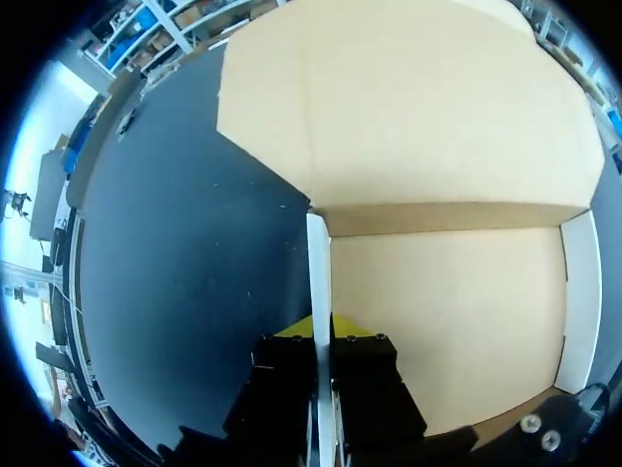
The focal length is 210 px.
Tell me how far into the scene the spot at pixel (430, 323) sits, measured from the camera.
Maybe 3.9 inches.

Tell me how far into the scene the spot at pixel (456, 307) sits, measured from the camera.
Maybe 3.8 inches.

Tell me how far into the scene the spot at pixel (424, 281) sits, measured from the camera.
Maybe 4.1 inches.

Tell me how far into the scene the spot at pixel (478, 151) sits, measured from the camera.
Maybe 2.6 inches.

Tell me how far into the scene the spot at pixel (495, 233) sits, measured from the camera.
Maybe 3.7 inches.

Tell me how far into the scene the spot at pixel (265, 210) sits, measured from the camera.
Maybe 5.0 inches.

